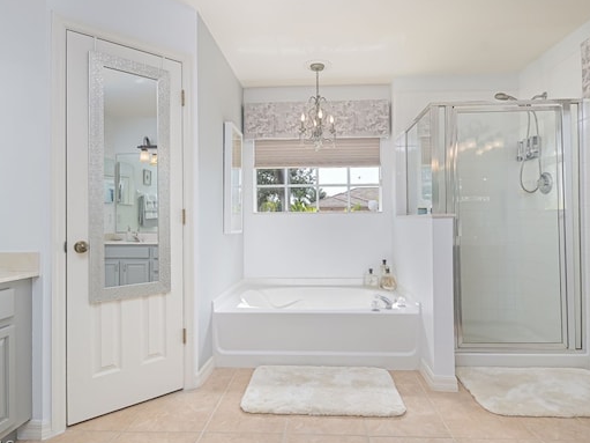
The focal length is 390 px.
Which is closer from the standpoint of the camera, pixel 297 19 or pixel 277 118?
pixel 297 19

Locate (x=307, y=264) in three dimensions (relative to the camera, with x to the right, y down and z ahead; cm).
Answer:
(14, 44, 405)

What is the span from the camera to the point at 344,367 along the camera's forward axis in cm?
280

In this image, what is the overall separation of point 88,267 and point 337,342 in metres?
1.73

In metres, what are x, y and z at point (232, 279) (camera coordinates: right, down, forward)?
(-0.57, 0.53, 3.60)

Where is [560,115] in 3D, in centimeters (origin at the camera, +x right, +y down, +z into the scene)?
(196, -78, 279)

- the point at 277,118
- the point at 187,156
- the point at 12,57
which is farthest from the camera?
the point at 277,118

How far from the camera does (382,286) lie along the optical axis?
12.3 ft

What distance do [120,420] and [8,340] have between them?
0.72 meters

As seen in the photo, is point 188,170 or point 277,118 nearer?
point 188,170

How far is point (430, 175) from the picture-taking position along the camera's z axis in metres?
2.92

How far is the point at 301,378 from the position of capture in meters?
2.61

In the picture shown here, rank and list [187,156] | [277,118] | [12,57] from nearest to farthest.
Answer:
[12,57] → [187,156] → [277,118]

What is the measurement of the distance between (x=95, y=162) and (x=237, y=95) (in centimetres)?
197

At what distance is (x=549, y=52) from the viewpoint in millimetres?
3105

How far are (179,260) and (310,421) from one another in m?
1.21

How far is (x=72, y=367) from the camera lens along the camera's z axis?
205 cm

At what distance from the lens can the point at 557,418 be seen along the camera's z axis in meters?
2.10

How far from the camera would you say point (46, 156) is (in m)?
1.96

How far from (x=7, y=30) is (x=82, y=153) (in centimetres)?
68

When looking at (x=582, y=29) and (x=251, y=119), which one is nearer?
(x=582, y=29)

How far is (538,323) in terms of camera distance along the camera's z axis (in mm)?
2836

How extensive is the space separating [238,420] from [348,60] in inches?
112
